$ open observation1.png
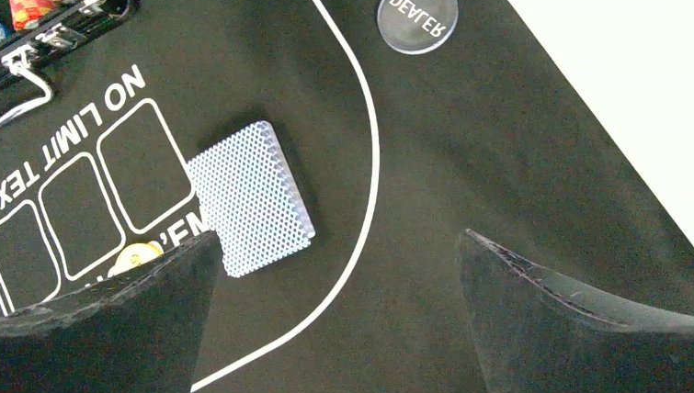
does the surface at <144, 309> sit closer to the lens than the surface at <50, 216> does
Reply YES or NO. YES
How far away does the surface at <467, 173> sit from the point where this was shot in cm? 24.1
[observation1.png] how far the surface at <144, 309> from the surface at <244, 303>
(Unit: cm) 19.8
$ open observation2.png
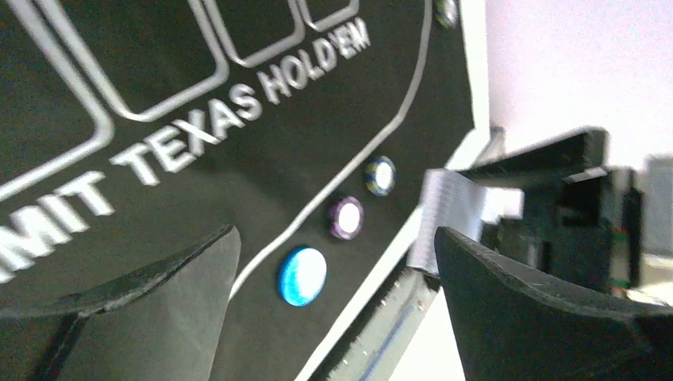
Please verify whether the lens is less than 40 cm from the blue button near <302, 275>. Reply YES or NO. YES
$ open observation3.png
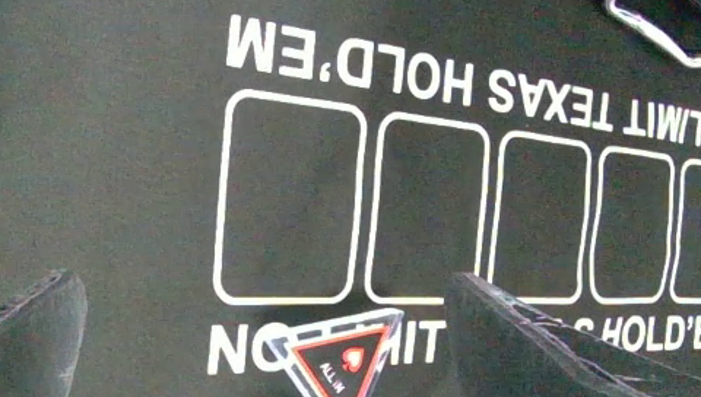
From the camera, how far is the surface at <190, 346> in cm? 26.3
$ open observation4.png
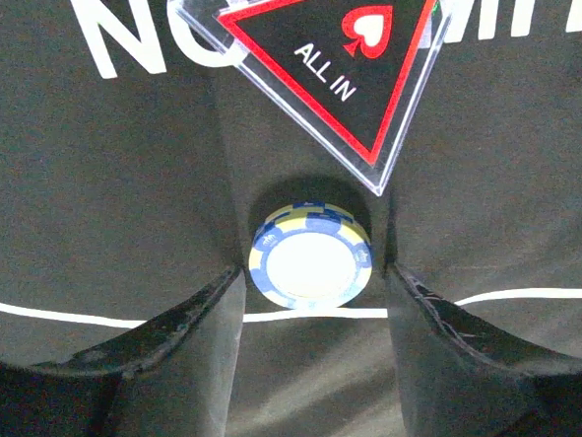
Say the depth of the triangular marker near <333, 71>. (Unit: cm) 10.2
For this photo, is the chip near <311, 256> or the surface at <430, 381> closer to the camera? surface at <430, 381>
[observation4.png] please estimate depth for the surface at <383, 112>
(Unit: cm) 10.7
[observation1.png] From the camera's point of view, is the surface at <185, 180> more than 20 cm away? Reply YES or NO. YES
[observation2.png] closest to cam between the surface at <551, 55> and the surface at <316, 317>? surface at <316, 317>
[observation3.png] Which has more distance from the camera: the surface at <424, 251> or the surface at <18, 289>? surface at <424, 251>
